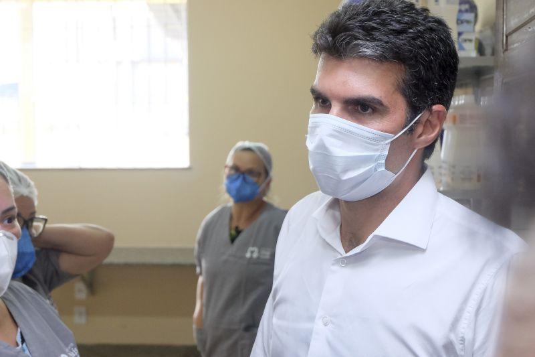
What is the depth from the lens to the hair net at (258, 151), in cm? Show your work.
Edges: (227, 155), (272, 166)
Actual span across the view ~ 18.0 cm
Span in the image = sqrt((272 - 227)**2 + (166 - 155)**2) = 46 px
Focal length ~ 890 px
Distance from the camera = focal length * actual span / span in the image = 890 * 18.0 / 46 = 348.3 cm
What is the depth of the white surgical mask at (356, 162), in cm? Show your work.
Edges: (307, 151), (417, 151)
Actual span across the view ~ 14.5 cm
Span in the image = 417 - 307 = 110 px
Distance from the camera = focal length * actual span / span in the image = 890 * 14.5 / 110 = 117.3 cm
